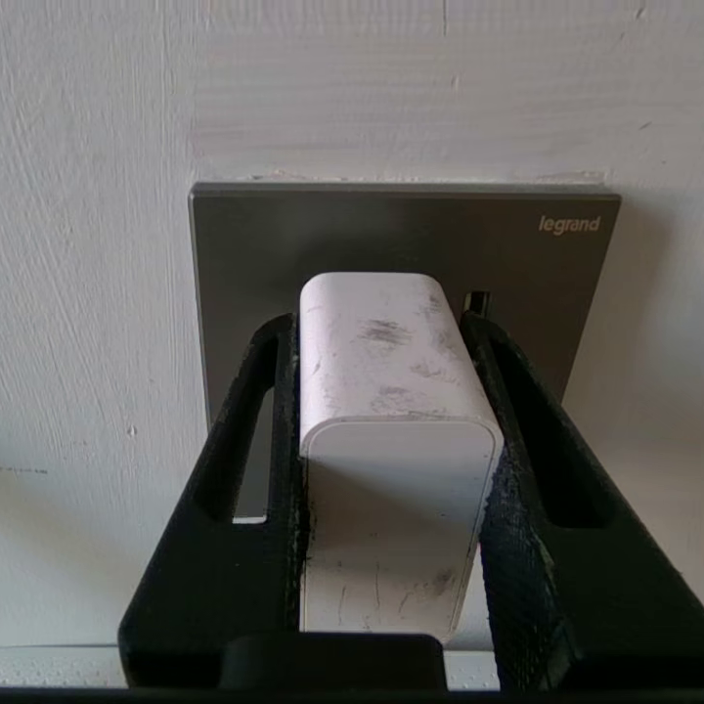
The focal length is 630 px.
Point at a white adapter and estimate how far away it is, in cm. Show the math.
Pixel: (401, 441)
Edges: (304, 457), (498, 457)
Apparent size = 498 - 304 = 194 px
True size ~ 2.8 cm
Distance = focal length * true size / apparent size = 630 * 2.8 / 194 = 9.1 cm
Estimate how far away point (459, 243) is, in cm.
12.8
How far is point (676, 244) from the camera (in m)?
0.138
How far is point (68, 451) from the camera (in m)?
0.163
